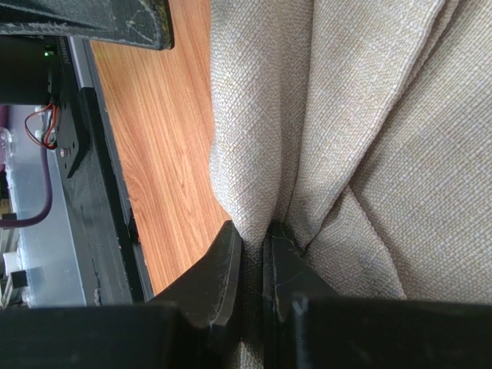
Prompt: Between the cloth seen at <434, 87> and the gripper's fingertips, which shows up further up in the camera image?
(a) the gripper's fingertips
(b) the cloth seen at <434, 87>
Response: (b) the cloth seen at <434, 87>

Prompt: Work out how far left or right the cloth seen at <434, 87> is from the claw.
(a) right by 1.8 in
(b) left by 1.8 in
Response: (a) right by 1.8 in

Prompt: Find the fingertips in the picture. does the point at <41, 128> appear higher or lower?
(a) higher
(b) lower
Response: (a) higher

